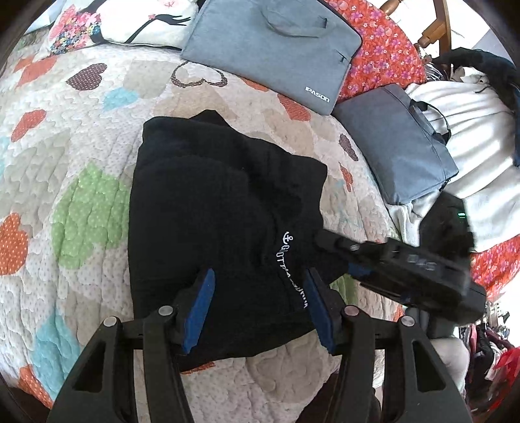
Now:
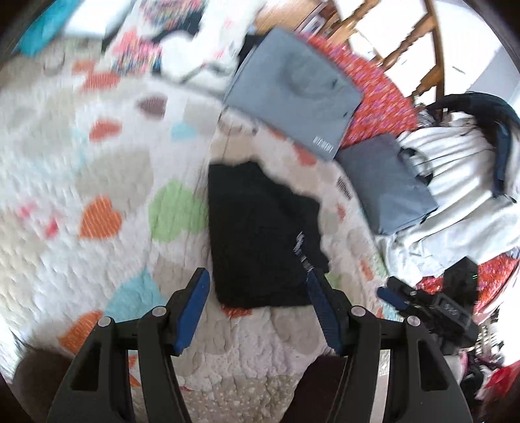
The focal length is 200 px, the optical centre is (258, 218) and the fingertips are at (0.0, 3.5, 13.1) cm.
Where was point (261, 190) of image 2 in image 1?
[222, 155]
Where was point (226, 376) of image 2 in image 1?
out of view
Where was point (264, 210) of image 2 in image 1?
[227, 189]
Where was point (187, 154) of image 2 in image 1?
[118, 125]
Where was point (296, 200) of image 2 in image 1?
[282, 166]
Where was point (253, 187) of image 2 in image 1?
[207, 151]
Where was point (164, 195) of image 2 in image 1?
[75, 191]
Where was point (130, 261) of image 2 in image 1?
[37, 299]
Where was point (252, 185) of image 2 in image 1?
[206, 149]
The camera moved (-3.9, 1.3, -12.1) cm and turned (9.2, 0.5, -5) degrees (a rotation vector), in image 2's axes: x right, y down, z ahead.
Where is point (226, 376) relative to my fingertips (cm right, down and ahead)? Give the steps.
In image 1: out of view, so can't triangulate
Depth ~ 17.5 cm
Right of the camera ~ -3.7 cm
Down from the camera ~ 18.1 cm
Offset = (right, down, depth) - fingertips = (-3.7, 18.1, 17.5) - (0.0, 3.5, 13.1) = (-3.7, 14.6, 4.4) cm
Would closing now pinch that exact spot? no
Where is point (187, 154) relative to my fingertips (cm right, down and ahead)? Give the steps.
In image 1: (118, 125)
Lens distortion: too large to triangulate
Depth ~ 31.3 cm
Right of the camera ~ -12.1 cm
Down from the camera ~ -11.0 cm
Offset = (right, down, depth) - fingertips = (-12.1, -11.0, 31.3) - (0.0, 3.5, 13.1) = (-12.1, -14.5, 18.2) cm
Would closing now pinch that exact spot? no
